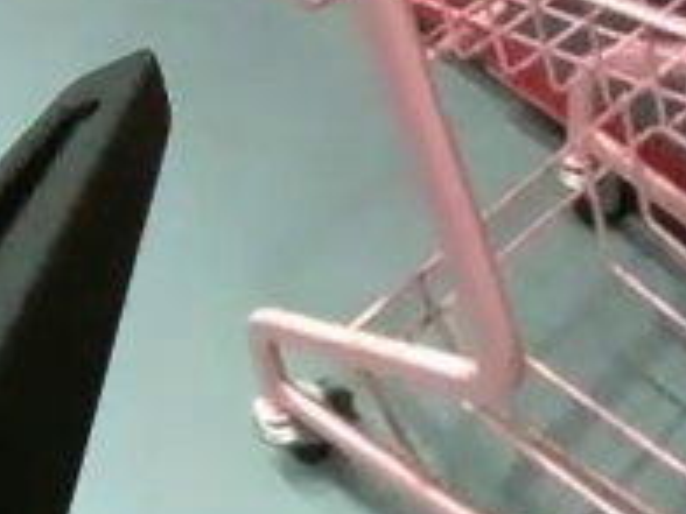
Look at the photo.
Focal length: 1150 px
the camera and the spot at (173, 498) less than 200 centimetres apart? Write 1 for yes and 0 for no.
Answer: 1
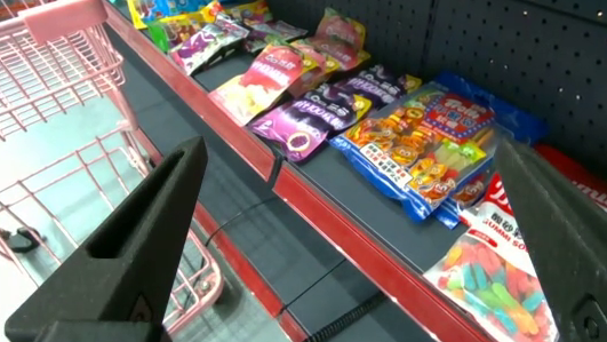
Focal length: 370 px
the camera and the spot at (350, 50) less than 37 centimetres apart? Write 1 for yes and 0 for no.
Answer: 0
